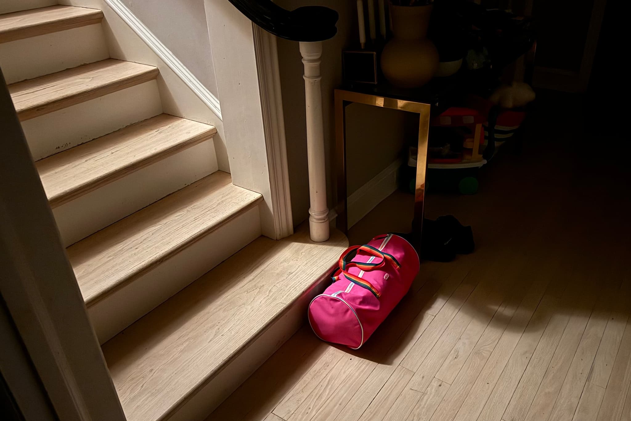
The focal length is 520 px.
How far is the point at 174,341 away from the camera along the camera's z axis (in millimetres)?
1569

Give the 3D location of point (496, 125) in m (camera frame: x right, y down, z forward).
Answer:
(0.91, -0.42, 2.62)

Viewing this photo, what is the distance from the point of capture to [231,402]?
61.7 inches

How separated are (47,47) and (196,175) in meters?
0.78

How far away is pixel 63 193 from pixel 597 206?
222 centimetres

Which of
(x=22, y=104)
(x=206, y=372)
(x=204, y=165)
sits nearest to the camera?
(x=206, y=372)

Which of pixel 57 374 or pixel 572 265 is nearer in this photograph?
pixel 57 374

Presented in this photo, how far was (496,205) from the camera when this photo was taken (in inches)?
96.8

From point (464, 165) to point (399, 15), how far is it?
880mm

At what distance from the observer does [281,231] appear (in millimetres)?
2010

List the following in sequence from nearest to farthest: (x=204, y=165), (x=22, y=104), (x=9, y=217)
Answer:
(x=9, y=217)
(x=22, y=104)
(x=204, y=165)

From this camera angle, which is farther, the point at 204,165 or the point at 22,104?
the point at 204,165

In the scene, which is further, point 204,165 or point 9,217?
point 204,165

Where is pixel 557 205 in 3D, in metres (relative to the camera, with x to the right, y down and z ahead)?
(1.13, -0.03, 2.44)

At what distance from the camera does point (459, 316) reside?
6.03ft

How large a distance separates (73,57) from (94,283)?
1146 mm

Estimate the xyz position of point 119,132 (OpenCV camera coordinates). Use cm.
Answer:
(-79, -31, 209)

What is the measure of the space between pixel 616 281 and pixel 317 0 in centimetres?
150

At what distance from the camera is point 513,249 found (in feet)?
7.07

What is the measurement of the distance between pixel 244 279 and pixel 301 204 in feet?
1.41

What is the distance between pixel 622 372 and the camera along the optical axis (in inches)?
62.4

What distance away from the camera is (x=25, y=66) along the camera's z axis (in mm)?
2033

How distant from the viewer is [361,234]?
226cm
